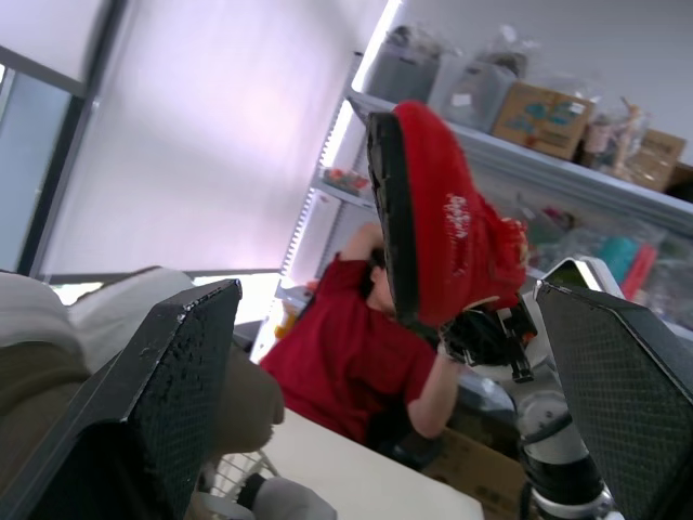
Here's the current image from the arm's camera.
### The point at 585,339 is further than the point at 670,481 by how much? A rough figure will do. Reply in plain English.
I'd say 22 mm.

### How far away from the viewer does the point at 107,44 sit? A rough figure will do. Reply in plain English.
945 mm from the camera.

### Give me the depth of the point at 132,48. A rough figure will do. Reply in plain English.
About 987 mm.

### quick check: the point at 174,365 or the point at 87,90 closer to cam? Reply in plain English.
The point at 174,365 is closer to the camera.

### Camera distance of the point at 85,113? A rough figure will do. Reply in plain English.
Depth: 944 mm.

